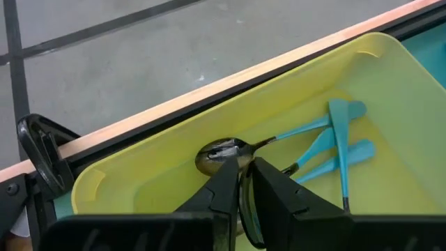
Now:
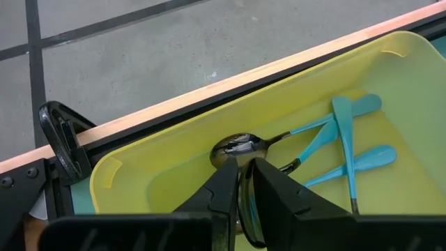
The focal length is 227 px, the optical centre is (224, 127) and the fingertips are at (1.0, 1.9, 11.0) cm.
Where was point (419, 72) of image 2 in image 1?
[393, 71]
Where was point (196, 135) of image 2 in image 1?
[181, 141]
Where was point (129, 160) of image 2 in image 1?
[113, 170]
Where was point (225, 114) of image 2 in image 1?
[210, 119]
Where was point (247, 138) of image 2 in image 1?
[231, 143]
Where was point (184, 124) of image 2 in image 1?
[169, 130]
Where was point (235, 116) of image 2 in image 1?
[221, 119]
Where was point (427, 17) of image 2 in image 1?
[401, 16]
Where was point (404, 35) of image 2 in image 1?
[376, 36]
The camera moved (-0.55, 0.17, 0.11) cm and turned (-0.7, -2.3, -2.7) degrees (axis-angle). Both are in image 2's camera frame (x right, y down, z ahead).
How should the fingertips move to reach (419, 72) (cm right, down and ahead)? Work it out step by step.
Match in image 1: (393, 71)
Lens distortion: small
With the camera's turn undone = (393, 71) rotated by (0.7, 2.3, 2.7) degrees = (411, 75)
Disparity in x = 411 - 419 = -8 px, too small to triangulate
Estimated depth ≈ 17.4 cm
Right of the camera ≈ 15.1 cm
Down from the camera ≈ -4.3 cm
From the fingertips = (right, down, depth) - fingertips = (15.1, -4.3, 17.4) - (1.0, 1.9, 11.0) = (14.1, -6.2, 6.4) cm
Between the fingers? no
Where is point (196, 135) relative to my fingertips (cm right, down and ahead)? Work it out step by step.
Match in image 1: (181, 141)
Lens distortion: small
With the camera's turn undone = (181, 141) rotated by (0.7, 2.3, 2.7) degrees = (190, 136)
Disparity in x = 190 - 196 = -6 px, too small to triangulate
Estimated depth ≈ 17.5 cm
Right of the camera = (x - centre x) · depth / focal length = (196 - 224) · 17.5 / 227 = -2.2 cm
Down from the camera = (y - centre y) · depth / focal length = (135 - 127) · 17.5 / 227 = 0.6 cm
From the fingertips = (right, down, depth) - fingertips = (-2.2, 0.6, 17.5) - (1.0, 1.9, 11.0) = (-3.2, -1.3, 6.5) cm
Between the fingers? no
